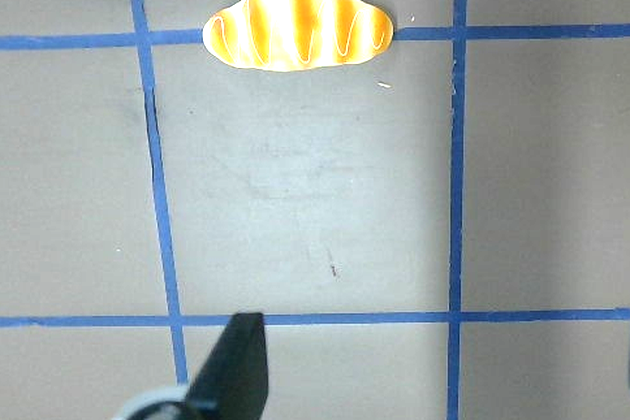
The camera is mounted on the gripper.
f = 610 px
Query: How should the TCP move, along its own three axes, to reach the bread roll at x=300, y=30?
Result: Move the gripper 9.1 cm left, 8.3 cm up and 28.7 cm forward.
